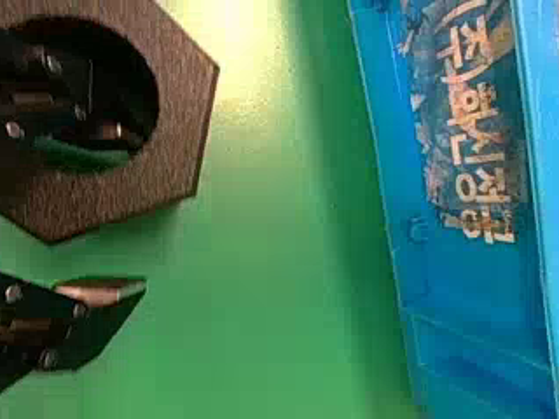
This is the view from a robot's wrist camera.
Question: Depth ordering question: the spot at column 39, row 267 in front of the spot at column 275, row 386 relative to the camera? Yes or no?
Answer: yes

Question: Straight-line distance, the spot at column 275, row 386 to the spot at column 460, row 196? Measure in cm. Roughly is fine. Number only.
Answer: 14

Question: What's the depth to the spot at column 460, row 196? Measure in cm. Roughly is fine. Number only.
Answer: 18

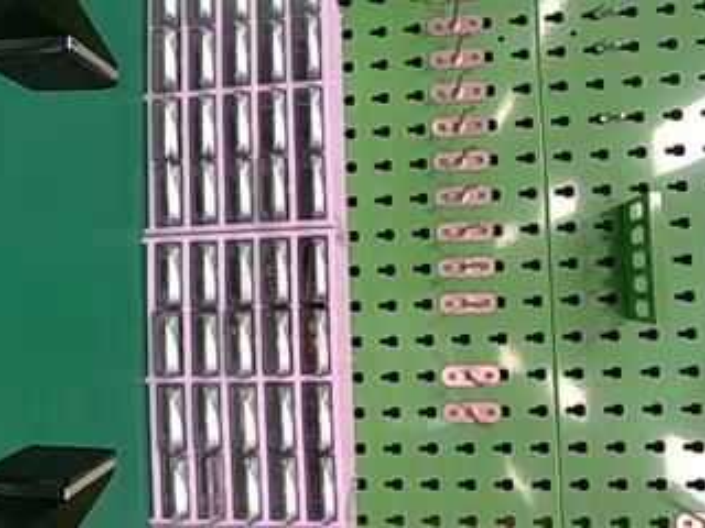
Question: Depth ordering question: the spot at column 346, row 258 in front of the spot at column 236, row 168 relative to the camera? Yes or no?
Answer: no

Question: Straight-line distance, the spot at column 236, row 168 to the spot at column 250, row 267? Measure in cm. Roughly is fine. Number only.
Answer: 12

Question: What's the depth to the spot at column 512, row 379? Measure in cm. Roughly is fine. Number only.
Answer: 65

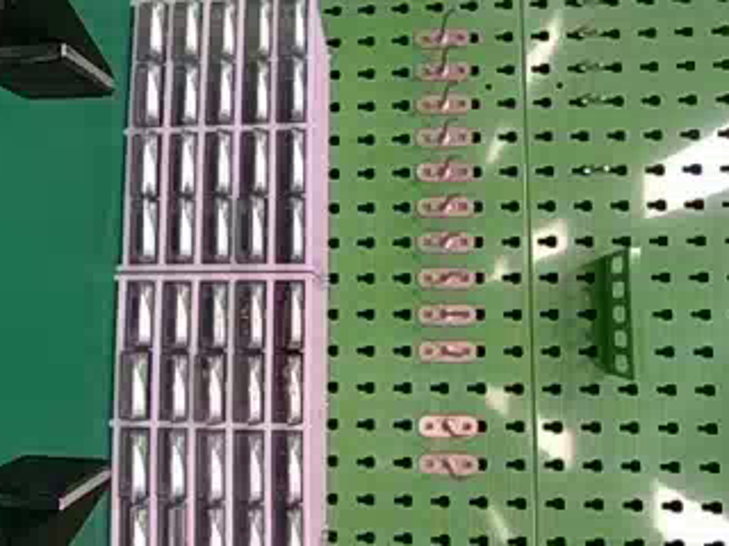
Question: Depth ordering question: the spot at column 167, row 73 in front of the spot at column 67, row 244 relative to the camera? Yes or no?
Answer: no

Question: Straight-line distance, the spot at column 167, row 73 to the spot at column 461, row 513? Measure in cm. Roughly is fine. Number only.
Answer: 66

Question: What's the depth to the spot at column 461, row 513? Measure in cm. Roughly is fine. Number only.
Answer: 65

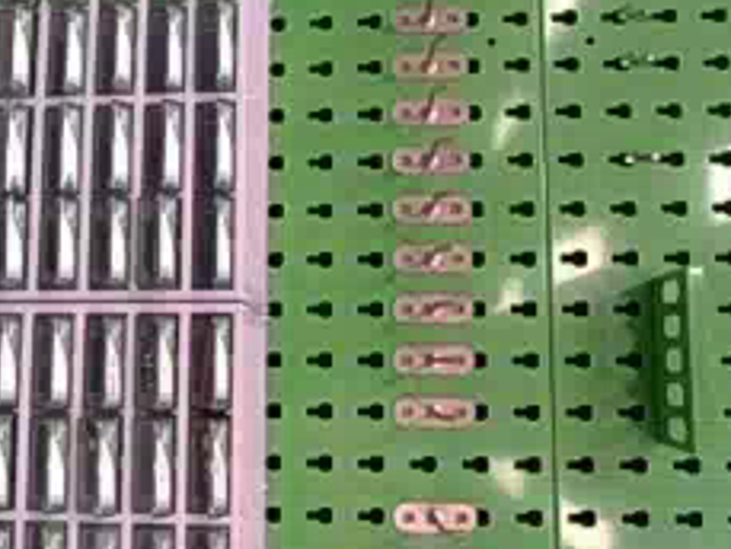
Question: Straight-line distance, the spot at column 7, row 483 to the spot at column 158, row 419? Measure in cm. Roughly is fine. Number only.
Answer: 13

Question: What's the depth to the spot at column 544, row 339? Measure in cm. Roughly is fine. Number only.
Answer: 68

